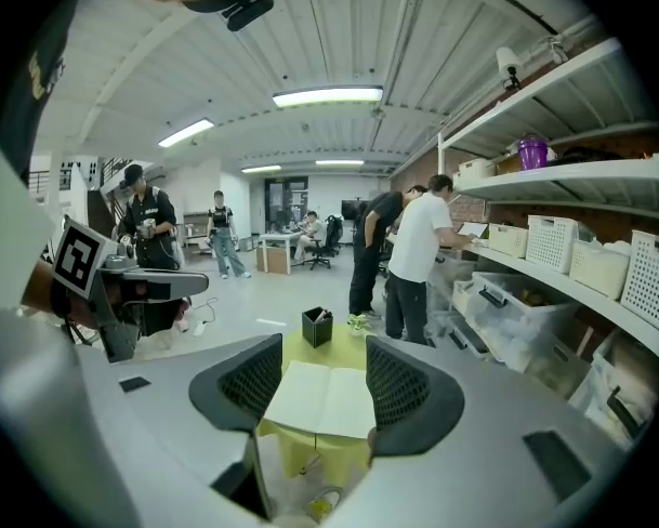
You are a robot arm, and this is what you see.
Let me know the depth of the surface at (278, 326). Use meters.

1.70 metres

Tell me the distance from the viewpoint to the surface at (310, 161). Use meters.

4.20 metres

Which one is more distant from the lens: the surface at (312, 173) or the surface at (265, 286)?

the surface at (312, 173)

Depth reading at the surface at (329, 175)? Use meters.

5.16 metres

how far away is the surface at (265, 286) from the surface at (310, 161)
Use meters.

3.70 metres

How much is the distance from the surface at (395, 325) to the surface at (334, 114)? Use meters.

3.17 metres

